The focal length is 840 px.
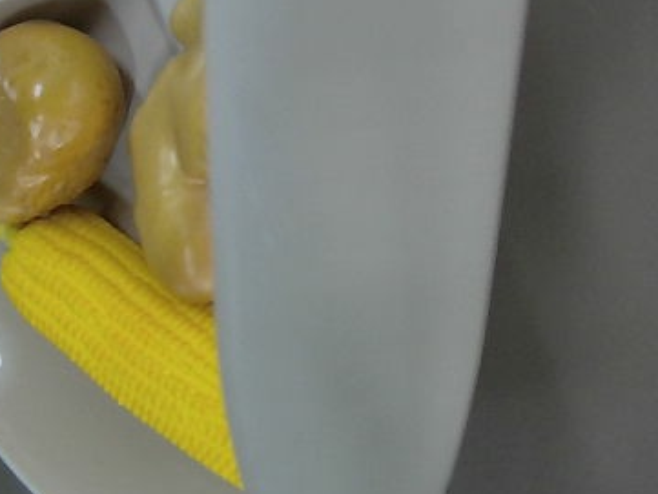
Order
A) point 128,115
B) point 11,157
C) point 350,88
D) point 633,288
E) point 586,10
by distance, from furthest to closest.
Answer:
point 128,115 → point 11,157 → point 633,288 → point 586,10 → point 350,88

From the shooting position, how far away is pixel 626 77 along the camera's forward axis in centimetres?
26.0

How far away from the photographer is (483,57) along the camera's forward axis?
0.121 m

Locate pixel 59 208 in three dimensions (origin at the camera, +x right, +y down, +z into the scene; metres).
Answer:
(-0.111, -0.016, 0.339)

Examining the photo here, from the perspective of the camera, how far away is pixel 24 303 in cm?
34.1

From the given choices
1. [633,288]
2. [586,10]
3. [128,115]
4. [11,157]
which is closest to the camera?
[586,10]

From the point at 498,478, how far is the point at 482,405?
0.030 meters

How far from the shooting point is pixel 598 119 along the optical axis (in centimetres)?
26.8

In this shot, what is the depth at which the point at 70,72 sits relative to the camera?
11.90 inches

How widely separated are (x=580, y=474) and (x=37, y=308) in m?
0.217

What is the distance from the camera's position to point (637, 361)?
0.948ft

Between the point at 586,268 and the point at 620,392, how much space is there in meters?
0.045

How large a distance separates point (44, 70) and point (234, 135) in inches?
8.07

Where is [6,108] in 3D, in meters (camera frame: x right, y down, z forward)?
(-0.120, -0.051, 0.303)

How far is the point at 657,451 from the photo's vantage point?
29.6 centimetres

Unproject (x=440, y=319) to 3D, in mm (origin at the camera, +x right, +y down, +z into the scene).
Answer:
(16, 11, 128)

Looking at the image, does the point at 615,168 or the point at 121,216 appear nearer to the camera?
the point at 615,168

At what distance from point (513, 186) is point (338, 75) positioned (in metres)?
0.185

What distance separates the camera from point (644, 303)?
281mm

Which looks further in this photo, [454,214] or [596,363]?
[596,363]

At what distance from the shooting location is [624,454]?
30.2 centimetres

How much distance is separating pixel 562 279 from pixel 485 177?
173mm

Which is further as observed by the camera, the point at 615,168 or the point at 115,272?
the point at 115,272
